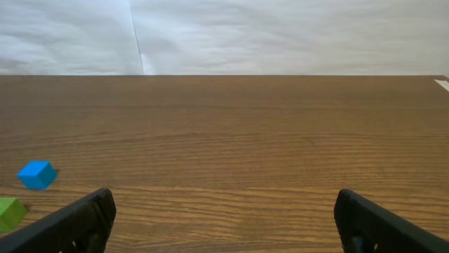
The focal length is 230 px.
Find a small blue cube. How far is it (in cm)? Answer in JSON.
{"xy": [36, 175], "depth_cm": 29.4}
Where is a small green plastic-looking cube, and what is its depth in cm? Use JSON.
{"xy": [12, 210], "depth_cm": 25.5}
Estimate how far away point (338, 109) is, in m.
0.465
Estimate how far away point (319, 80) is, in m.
0.579
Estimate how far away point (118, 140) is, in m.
0.390
